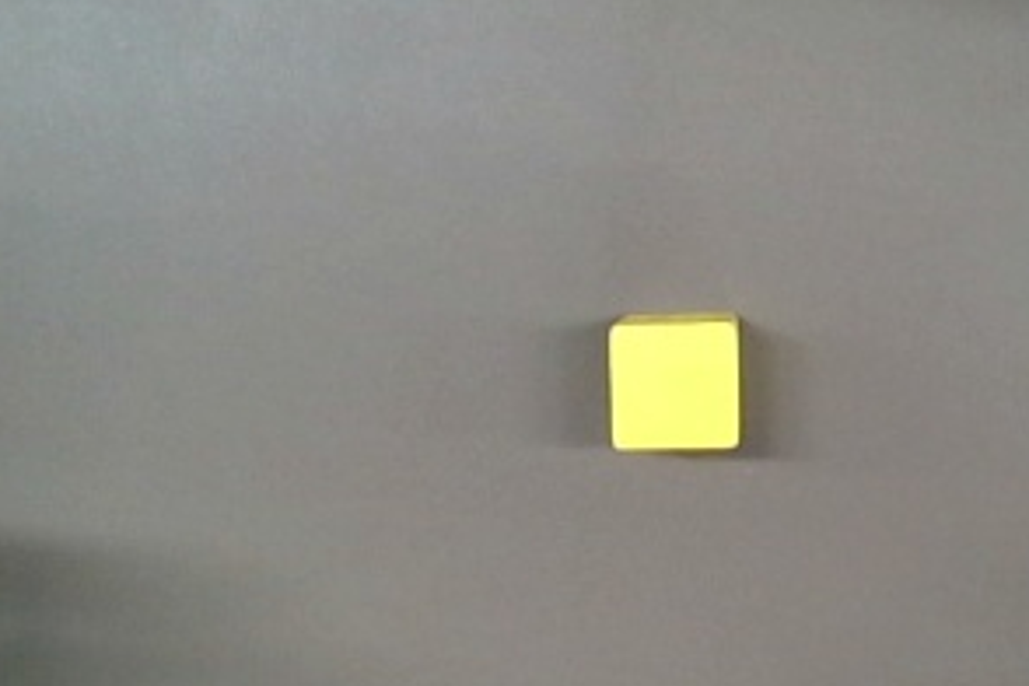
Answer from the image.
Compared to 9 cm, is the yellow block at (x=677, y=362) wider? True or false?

false

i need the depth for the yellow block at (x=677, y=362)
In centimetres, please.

approx. 53.1 cm

